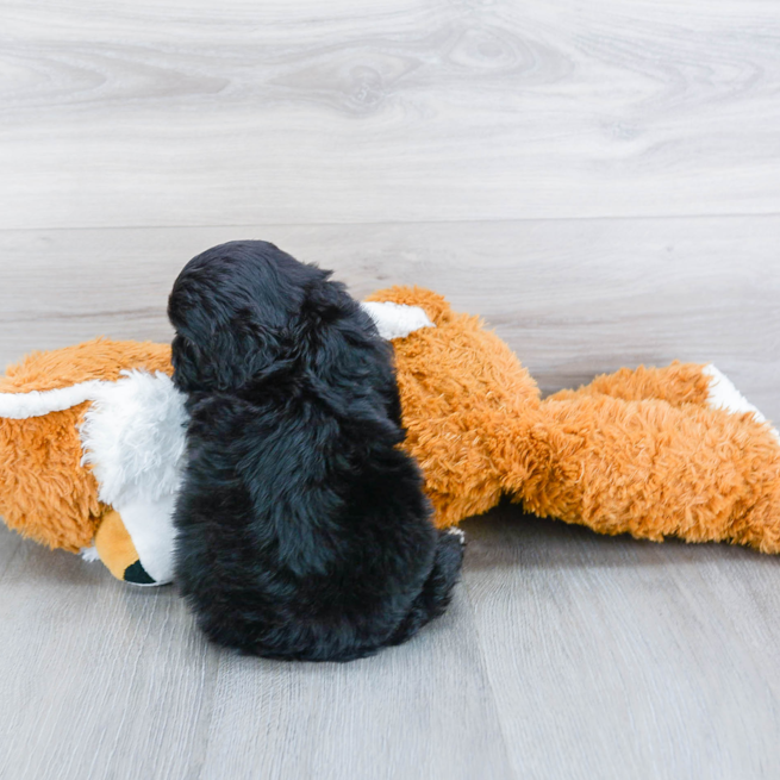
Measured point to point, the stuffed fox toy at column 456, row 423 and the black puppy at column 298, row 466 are 16.6 cm apart.
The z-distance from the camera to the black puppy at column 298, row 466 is 59.5 cm.
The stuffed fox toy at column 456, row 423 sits 71.5 cm from the camera.
